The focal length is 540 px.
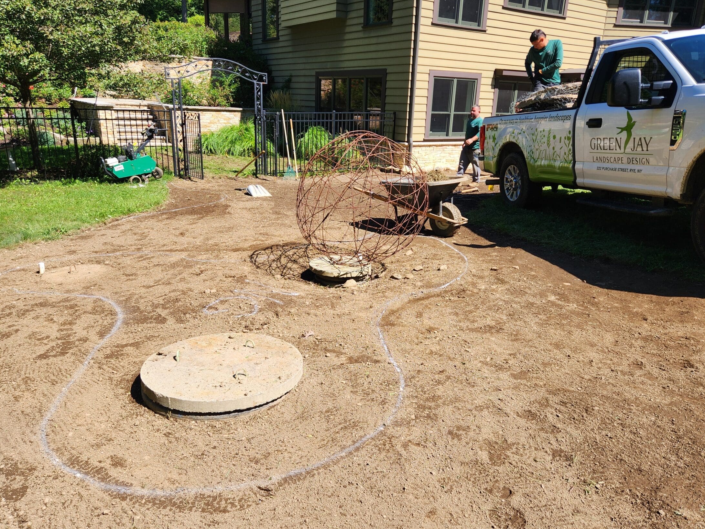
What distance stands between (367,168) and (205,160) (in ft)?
33.4

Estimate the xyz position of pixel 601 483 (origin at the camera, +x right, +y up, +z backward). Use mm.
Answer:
(1380, -1214, -2937)

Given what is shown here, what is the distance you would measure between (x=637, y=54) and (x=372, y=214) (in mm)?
4697

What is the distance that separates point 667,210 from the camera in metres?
6.01

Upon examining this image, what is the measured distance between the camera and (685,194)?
229 inches

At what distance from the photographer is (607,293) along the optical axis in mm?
5571

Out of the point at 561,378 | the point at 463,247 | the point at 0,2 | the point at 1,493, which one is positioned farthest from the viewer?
the point at 0,2

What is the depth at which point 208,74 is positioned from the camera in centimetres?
2029

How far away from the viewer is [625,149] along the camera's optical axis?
646 cm

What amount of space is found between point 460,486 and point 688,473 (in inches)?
50.7

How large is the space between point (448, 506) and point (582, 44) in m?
17.0

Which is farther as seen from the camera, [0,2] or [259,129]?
[259,129]

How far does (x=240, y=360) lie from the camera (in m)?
4.19

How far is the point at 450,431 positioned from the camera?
11.3 feet

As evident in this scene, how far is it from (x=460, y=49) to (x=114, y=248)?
34.9 feet

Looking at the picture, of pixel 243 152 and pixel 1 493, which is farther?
pixel 243 152

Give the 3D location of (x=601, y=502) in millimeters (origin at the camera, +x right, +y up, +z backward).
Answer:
(1321, -1264, -2806)

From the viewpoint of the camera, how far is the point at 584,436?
3324mm

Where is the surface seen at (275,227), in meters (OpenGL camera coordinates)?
(-1.25, 0.59, -8.68)

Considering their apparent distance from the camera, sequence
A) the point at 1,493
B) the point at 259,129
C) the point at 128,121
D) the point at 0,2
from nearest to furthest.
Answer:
the point at 1,493 → the point at 0,2 → the point at 259,129 → the point at 128,121

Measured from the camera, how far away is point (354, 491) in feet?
9.68

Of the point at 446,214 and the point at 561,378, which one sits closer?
the point at 561,378

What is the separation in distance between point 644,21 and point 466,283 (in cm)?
1511
